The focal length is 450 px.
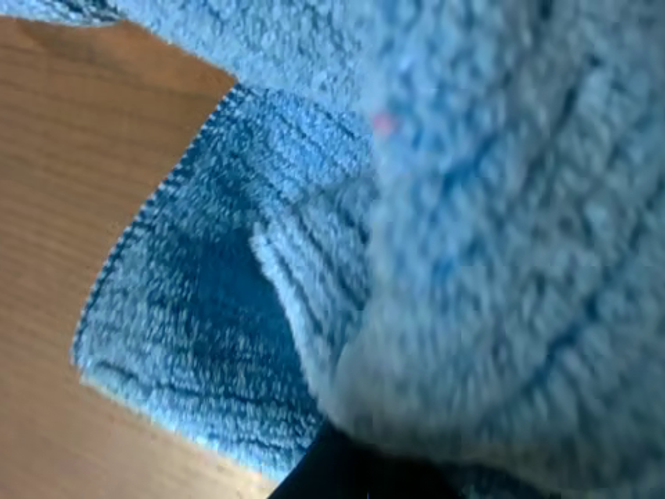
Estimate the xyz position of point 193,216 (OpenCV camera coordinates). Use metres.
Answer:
(-0.031, -0.007, 0.105)

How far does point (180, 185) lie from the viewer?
0.107 meters

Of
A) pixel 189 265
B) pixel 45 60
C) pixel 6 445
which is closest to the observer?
pixel 189 265

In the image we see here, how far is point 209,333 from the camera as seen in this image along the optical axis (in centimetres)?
10.2

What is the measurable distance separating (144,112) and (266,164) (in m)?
0.043

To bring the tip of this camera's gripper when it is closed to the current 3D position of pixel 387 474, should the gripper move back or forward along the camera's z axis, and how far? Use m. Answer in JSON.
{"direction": "back", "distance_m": 0.037}

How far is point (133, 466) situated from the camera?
0.137 meters

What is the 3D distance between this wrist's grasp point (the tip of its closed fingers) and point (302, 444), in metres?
0.016

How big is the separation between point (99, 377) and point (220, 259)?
37mm

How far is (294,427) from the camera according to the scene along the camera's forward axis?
98mm

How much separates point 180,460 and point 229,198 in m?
0.079

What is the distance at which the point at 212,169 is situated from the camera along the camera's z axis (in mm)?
107

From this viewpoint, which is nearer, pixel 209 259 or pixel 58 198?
pixel 209 259

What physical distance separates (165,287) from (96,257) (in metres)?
0.043

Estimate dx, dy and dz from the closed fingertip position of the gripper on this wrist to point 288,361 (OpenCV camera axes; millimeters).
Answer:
(-17, -10, 6)

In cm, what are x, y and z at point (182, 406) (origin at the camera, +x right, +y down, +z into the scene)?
(-3.2, 3.4, 10.0)

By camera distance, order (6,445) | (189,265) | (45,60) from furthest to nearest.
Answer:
(6,445)
(45,60)
(189,265)

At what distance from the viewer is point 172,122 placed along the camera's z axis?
0.395 ft

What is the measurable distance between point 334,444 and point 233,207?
0.196 feet

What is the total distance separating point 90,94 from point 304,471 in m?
0.117

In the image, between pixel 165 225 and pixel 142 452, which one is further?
pixel 142 452

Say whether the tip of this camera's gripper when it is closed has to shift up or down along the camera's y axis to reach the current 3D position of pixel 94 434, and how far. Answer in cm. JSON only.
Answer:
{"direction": "down", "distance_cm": 2.1}

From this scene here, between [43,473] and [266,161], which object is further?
[43,473]

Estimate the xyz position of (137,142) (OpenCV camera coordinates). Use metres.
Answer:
(-0.052, -0.029, 0.124)

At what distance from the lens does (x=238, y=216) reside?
0.105 meters

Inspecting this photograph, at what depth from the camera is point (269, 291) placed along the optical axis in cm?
10.4

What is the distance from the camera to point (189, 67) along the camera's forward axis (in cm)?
11.7
